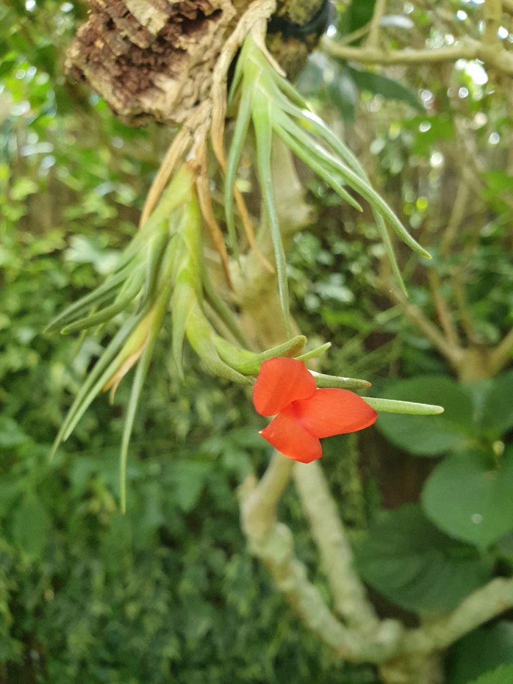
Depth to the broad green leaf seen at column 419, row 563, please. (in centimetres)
46.4
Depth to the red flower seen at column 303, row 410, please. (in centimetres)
13.9
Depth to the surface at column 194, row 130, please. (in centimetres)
19.8
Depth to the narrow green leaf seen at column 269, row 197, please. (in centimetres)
17.0
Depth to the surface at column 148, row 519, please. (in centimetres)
41.9
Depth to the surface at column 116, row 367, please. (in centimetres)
19.7
